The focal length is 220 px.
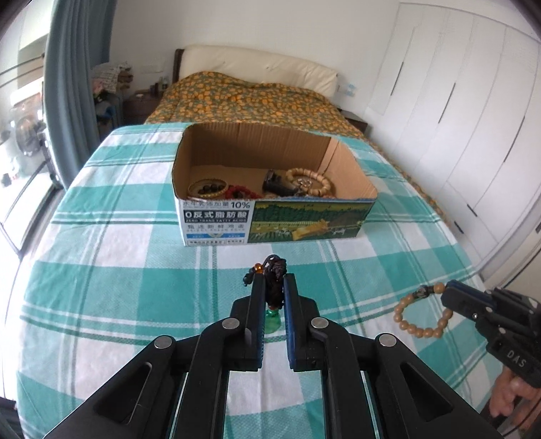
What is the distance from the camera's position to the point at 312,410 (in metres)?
0.16

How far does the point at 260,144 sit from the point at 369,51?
8.831 ft

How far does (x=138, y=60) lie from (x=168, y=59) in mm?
341

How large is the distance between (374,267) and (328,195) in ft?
0.54

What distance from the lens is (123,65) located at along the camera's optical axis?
1404mm

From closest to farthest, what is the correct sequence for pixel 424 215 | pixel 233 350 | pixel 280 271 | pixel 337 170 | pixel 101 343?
pixel 233 350 → pixel 280 271 → pixel 101 343 → pixel 337 170 → pixel 424 215

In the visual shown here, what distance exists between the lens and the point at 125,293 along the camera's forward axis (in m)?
0.21

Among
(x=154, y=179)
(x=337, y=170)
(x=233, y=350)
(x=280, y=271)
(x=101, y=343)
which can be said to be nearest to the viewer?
(x=233, y=350)

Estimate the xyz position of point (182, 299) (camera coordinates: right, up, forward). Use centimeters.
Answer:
(-10.0, -8.9, 22.3)

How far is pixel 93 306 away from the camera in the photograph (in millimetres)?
179

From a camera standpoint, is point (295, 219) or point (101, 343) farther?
point (295, 219)

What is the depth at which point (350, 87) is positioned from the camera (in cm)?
222.8

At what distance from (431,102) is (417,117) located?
9.59 inches

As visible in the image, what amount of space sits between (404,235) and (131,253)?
47.6cm

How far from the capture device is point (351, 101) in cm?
236.7

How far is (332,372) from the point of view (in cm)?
5.2

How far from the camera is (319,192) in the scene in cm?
39.5

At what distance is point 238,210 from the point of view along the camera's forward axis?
0.820 feet

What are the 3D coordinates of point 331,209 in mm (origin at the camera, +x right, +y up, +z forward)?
(80, 14, 284)

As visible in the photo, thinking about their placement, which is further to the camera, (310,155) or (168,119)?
(168,119)

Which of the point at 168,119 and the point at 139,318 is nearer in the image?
the point at 139,318

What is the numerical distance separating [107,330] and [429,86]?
2644 mm

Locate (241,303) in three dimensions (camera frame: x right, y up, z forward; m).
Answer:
(-0.013, -0.037, 0.093)
